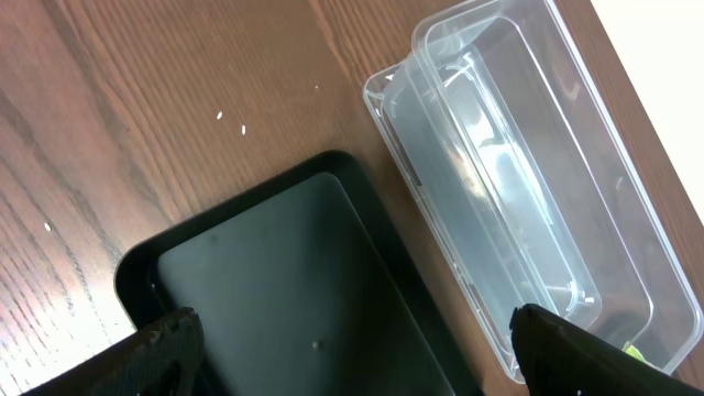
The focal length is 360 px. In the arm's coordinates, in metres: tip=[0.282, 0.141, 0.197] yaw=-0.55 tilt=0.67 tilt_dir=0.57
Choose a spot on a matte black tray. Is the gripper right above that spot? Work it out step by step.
Matte black tray: pixel (287, 264)
Spot straight below the gripper: (269, 272)
Gap right in the picture ≈ 0.015 m
Gap up in the picture ≈ 0.006 m
Picture right, in the arm's axes = (cos(yaw), sin(yaw)) = (cos(-0.55), sin(-0.55)) = (0.853, -0.523)
Picture up, in the arm's axes = (-sin(yaw), cos(yaw)) = (0.523, 0.853)
Move = gap right × picture right + gap up × picture up = 0.015 × (0.853, -0.523) + 0.006 × (0.523, 0.853) = (0.016, -0.003) m
Target = tip + move = (0.282, 0.141) + (0.016, -0.003) = (0.298, 0.138) m
Distance to move = √(0.016² + (-0.003)²) = 0.016 m
Lined up (within 0.02 m)? 0.016 < 0.02, so yes
